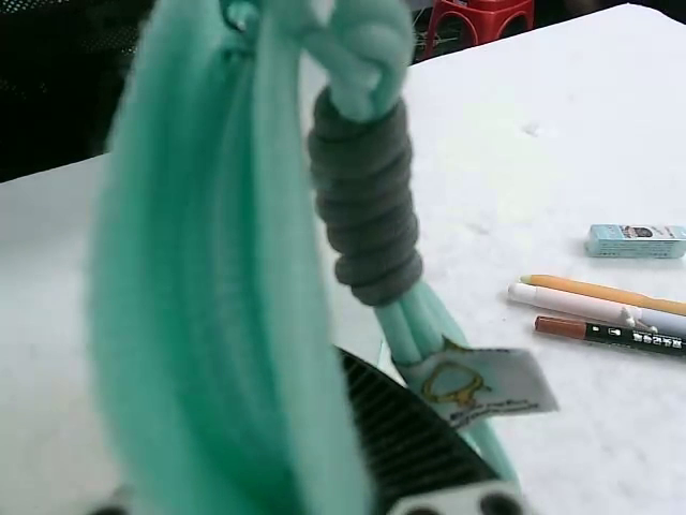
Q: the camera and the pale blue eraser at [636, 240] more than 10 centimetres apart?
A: Yep
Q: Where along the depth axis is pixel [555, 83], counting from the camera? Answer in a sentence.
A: The distance from the camera to pixel [555, 83] is 47.7 centimetres.
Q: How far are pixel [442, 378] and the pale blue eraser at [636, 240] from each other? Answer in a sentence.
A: Taking depth into account, pixel [442, 378] and the pale blue eraser at [636, 240] are 22.0 centimetres apart.
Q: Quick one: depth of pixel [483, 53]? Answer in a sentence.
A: Pixel [483, 53] has a depth from the camera of 53.5 centimetres.
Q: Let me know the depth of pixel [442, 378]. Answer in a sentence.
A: Pixel [442, 378] appears at a camera distance of 15.1 centimetres.
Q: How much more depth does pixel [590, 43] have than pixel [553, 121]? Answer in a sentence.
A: The camera's distance to pixel [590, 43] is greater than its distance to pixel [553, 121] by 9.9 centimetres.
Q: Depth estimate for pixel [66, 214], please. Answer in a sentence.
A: From the viewpoint of this photo, pixel [66, 214] is 40.0 centimetres away.
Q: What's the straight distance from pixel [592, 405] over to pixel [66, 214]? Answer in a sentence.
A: Pixel [66, 214] lies at a distance from pixel [592, 405] of about 40.1 centimetres.
